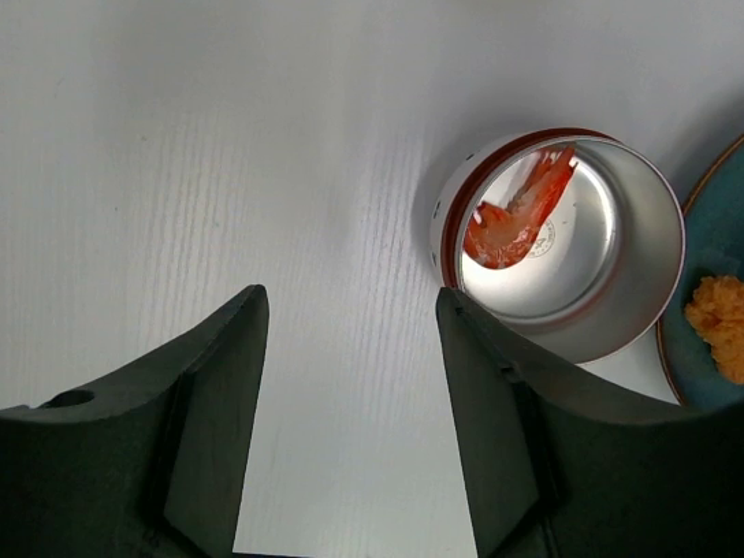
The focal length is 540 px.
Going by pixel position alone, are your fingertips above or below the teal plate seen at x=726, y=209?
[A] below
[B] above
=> A
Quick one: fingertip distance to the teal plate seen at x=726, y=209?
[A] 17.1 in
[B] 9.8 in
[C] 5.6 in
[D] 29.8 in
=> B
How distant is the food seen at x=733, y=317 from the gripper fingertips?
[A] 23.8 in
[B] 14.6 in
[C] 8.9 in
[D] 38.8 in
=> C
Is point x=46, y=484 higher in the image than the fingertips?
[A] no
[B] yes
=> A
